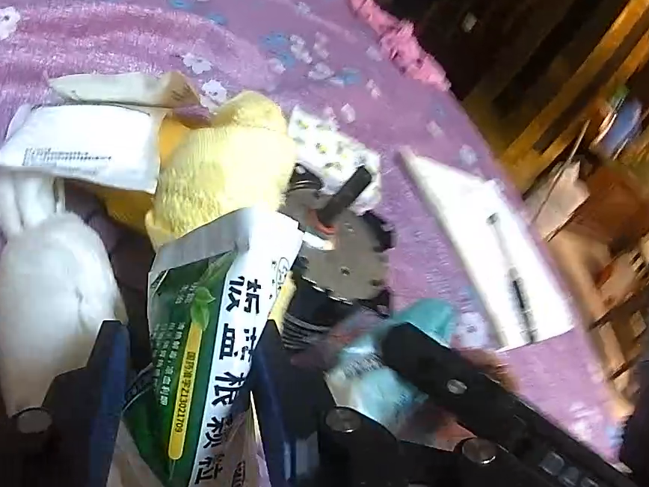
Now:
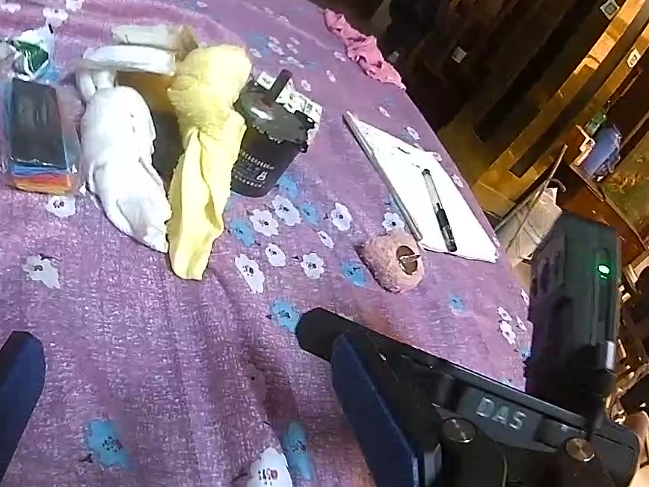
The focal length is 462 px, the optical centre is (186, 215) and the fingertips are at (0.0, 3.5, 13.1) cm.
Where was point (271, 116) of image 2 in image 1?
[333, 243]
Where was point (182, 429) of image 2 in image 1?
out of view
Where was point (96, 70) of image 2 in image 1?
[22, 175]
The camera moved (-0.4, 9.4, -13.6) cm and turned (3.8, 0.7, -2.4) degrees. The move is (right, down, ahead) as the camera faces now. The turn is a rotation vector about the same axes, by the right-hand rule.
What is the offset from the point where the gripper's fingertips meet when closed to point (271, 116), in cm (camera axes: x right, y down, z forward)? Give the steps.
In image 1: (333, 243)
Lens distortion: small
With the camera's turn undone = (333, 243) rotated by (-3.8, -0.7, 2.4) degrees = (326, 280)
Parallax in y = 280 - 116 = 164 px
Pixels from centre = 280 - 215 = 65 px
Depth = (focal length × move down - pixels from centre × move ahead) / parallax = (462 × 9.4 - 65 × (-13.6)) / 164 = (4342.8 - (-884)) / 164 = 5226.8 / 164 = 31.9 cm
Right of the camera ≈ 6.0 cm
Down from the camera ≈ -7.0 cm
From the fingertips = (right, down, depth) - fingertips = (6.0, -7.0, 31.9) - (0.0, 3.5, 13.1) = (6.0, -10.5, 18.8) cm
If I closed now, would that point be between the fingertips? no
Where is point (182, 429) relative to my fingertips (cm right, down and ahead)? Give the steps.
In image 1: out of view, so can't triangulate
Depth ≈ 18.9 cm
Right of the camera ≈ -0.2 cm
Down from the camera ≈ 9.5 cm
From the fingertips = (right, down, depth) - fingertips = (-0.2, 9.5, 18.9) - (0.0, 3.5, 13.1) = (-0.2, 6.0, 5.8) cm
If I closed now, would that point be between the fingertips? no
